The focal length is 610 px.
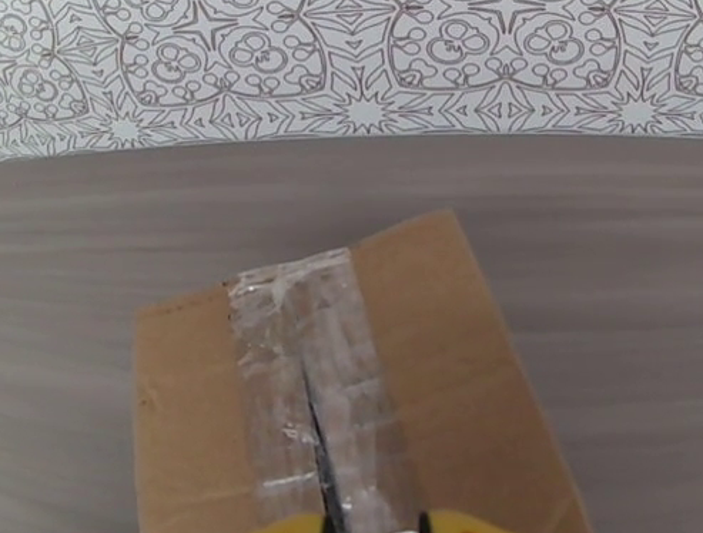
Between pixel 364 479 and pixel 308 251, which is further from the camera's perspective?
pixel 308 251

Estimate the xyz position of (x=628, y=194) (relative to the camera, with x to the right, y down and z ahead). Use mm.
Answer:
(214, -54, 427)

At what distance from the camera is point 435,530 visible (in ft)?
0.267

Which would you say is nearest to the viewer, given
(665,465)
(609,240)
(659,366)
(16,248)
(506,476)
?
(506,476)

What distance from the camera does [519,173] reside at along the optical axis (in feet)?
1.494

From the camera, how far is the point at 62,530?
1.101 ft

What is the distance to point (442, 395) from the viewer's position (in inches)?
7.27

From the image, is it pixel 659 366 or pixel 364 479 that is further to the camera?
pixel 659 366

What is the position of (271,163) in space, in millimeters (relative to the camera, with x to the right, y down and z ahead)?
(-68, -87, 502)

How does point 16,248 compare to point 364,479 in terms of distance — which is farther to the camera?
point 16,248

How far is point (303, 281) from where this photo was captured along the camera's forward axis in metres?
0.221

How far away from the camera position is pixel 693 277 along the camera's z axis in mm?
375

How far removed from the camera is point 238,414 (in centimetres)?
19.9

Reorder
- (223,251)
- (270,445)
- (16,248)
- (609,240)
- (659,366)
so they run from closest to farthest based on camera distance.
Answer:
1. (270,445)
2. (659,366)
3. (609,240)
4. (223,251)
5. (16,248)

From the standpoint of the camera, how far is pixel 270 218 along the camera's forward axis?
46.5 cm

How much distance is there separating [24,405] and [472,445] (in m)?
0.367

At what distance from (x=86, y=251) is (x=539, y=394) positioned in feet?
1.230

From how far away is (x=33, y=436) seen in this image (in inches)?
14.95

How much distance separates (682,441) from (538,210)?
0.202m

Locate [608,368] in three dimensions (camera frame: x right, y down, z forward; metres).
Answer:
(0.161, 0.066, 0.349)

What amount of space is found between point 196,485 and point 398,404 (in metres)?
0.075

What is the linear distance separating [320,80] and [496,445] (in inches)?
15.44

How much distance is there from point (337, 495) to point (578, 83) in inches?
16.11
